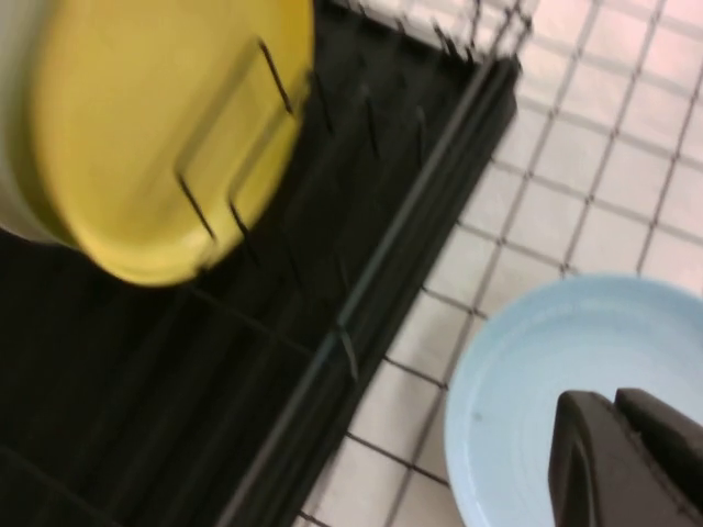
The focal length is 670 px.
What's the z-distance of the surface at [162, 445] from the camera?
Options: 371 millimeters | 625 millimeters
371 millimeters
What's the z-distance of the surface at [400, 30] from the camera?
Options: 462 millimeters | 798 millimeters
462 millimeters
What's the z-distance of the surface at [600, 74] from the camera?
Options: 452 millimeters | 640 millimeters | 226 millimeters | 319 millimeters
452 millimeters
